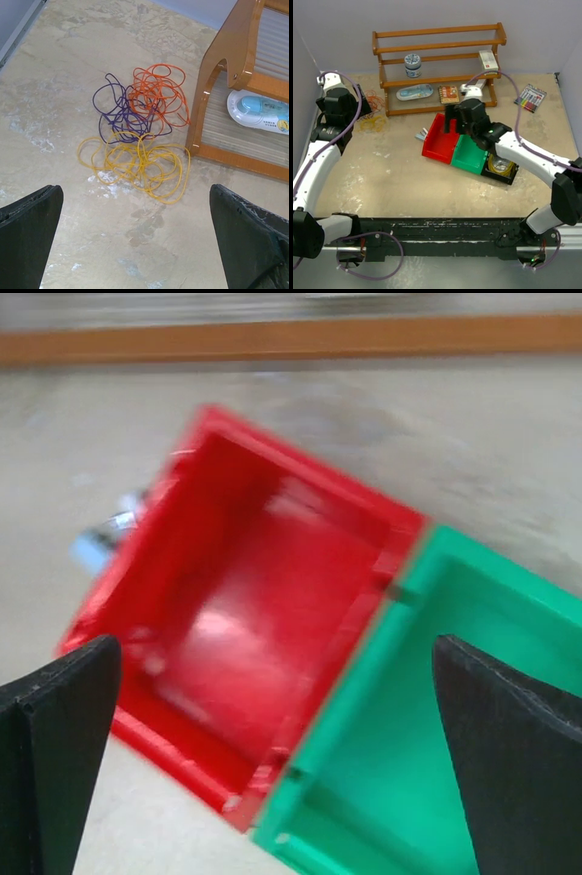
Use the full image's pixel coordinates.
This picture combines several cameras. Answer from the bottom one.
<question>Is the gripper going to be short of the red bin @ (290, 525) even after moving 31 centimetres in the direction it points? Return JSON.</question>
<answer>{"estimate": false}</answer>
